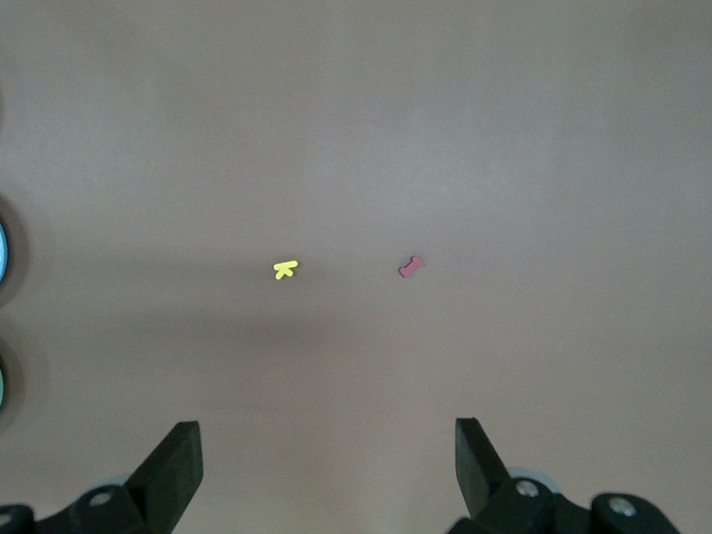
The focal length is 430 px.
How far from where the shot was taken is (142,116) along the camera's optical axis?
579mm

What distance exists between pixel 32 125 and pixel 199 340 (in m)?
0.371

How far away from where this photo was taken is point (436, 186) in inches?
23.28

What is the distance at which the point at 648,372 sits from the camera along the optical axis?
0.628 meters

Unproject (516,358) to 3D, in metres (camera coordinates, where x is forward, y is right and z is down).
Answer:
(0.626, 0.231, 0.131)

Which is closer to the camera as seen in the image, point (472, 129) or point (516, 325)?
point (472, 129)

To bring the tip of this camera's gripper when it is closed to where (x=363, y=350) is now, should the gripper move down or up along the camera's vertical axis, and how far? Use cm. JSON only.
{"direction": "down", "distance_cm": 5.9}

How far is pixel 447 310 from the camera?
0.616m

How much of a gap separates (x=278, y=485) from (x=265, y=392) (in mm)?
152

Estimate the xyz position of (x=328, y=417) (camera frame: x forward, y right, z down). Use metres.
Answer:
(0.639, -0.044, 0.221)

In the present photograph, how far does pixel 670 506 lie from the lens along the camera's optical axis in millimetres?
657

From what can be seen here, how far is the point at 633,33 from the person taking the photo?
0.562m

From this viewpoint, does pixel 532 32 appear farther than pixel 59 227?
No

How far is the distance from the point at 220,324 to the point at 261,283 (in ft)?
0.282

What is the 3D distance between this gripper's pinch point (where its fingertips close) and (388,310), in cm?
45.6

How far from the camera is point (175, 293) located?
613 millimetres

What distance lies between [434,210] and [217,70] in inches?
13.66

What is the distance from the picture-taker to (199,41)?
0.565m

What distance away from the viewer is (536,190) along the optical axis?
592mm

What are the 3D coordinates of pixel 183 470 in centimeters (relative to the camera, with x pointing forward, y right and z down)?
(13.2, -5.4, 6.2)

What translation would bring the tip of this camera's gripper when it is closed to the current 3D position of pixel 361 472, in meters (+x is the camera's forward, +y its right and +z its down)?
(0.487, 0.015, 0.250)

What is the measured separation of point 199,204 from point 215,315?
0.159 meters

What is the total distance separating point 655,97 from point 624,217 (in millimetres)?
163

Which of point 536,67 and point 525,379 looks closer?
point 536,67

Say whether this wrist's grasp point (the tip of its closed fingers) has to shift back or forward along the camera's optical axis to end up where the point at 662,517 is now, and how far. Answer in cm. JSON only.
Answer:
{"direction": "back", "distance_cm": 7.3}
